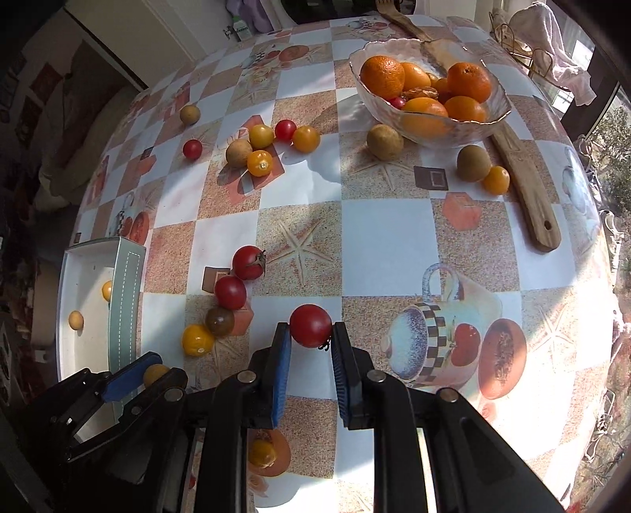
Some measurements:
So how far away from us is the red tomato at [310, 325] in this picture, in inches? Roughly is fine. Estimated at 5 inches.
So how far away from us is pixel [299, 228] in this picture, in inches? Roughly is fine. Estimated at 7 inches.
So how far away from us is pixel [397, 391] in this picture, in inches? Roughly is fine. Estimated at 3 inches.
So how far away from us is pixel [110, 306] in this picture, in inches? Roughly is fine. Estimated at 6 inches.
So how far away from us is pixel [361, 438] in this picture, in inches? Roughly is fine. Estimated at 5 inches.
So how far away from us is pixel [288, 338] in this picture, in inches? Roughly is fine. Estimated at 4 inches.
